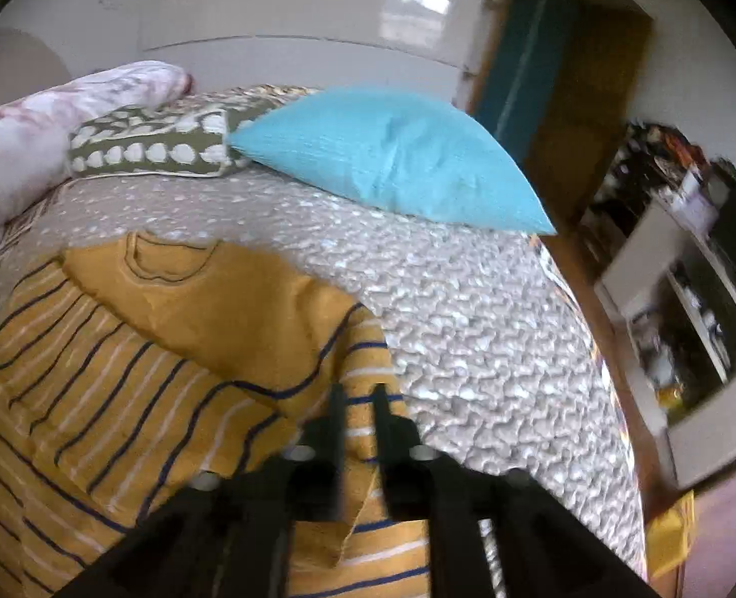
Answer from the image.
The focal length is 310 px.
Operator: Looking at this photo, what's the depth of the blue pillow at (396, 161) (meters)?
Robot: 0.381 meters.
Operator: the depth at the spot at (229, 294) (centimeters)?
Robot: 26.2 centimeters.
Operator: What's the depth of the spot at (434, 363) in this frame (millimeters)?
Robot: 279 millimeters.
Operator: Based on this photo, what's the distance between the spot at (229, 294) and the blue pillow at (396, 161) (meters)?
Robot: 0.269 meters.
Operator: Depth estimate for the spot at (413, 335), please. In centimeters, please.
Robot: 30.4 centimeters.
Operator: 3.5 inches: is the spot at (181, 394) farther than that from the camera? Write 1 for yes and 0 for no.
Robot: 1
